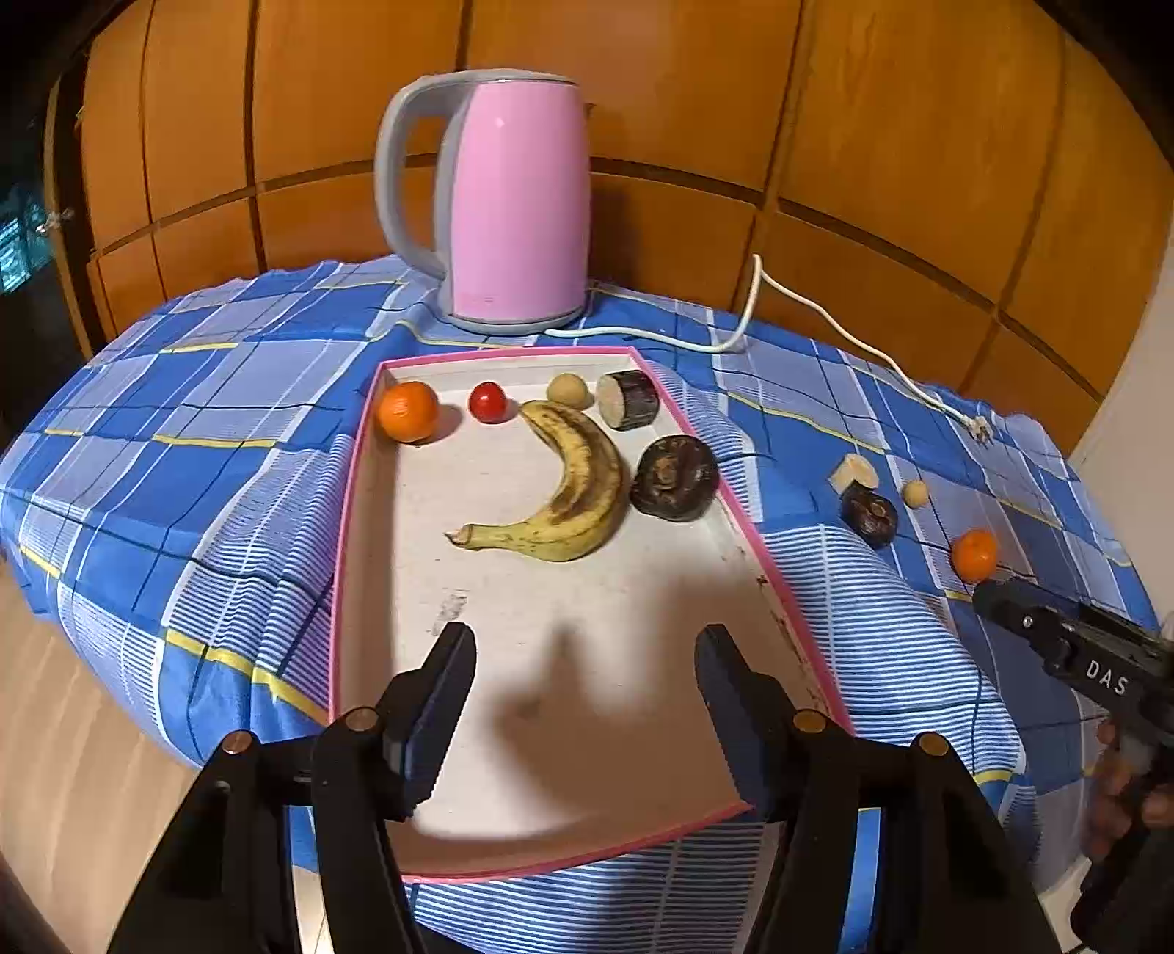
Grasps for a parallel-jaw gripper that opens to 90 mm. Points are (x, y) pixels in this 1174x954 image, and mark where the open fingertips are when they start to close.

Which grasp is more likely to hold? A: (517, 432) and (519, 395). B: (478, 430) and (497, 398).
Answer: B

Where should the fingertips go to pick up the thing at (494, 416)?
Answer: [[459, 423], [510, 402]]

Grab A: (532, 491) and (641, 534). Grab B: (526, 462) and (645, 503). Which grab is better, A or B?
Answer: A

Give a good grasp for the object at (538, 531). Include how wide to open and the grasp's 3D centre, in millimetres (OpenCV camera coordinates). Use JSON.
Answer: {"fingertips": [[533, 494], [643, 523]], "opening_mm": 59, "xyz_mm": [2, -1, 235]}

